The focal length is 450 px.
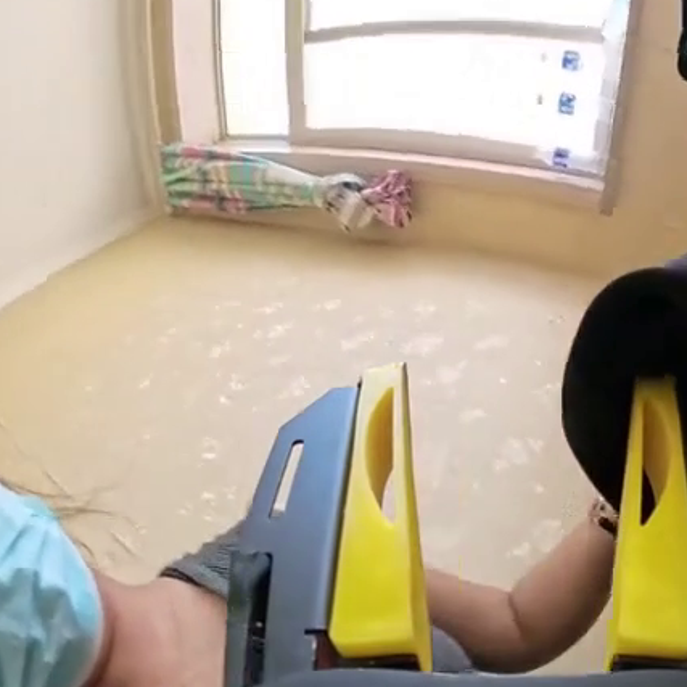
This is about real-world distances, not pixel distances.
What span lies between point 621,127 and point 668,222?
303 mm

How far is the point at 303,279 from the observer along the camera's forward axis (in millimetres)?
1443

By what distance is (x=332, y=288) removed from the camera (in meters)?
1.361

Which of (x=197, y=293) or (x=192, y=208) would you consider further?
(x=192, y=208)

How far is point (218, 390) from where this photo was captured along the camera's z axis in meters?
1.057

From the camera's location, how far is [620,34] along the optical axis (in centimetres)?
86.7

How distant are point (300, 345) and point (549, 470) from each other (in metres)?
0.675

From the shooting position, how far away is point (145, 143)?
6.665 ft

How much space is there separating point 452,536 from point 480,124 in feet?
4.126

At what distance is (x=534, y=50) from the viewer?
1105 millimetres

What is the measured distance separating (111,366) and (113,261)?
811mm

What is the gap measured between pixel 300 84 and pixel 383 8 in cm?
47.1

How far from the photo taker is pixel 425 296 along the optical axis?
1.256 meters

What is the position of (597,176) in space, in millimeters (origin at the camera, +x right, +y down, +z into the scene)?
(690, -503, 1103)

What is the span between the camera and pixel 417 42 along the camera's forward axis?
53.08 inches

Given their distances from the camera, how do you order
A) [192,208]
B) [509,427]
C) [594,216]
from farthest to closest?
[192,208]
[594,216]
[509,427]

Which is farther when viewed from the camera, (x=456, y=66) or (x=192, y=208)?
(x=192, y=208)

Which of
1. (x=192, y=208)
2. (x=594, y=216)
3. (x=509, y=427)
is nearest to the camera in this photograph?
(x=509, y=427)

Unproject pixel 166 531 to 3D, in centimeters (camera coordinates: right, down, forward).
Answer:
(-33.8, 31.8, 77.2)

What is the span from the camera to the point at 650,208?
3.362 feet

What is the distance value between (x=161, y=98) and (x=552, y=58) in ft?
5.481

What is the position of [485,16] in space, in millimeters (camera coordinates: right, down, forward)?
(348, -1027, 1169)

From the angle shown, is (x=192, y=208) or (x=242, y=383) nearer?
(x=242, y=383)
